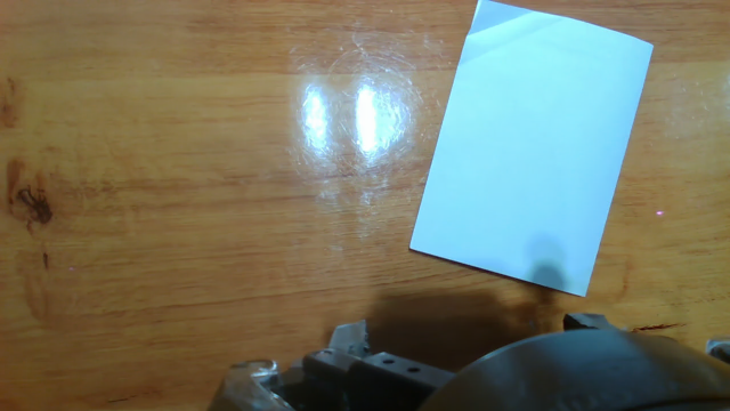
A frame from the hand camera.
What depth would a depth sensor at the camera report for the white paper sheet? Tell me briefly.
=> The camera is separated from the white paper sheet by 421 millimetres.
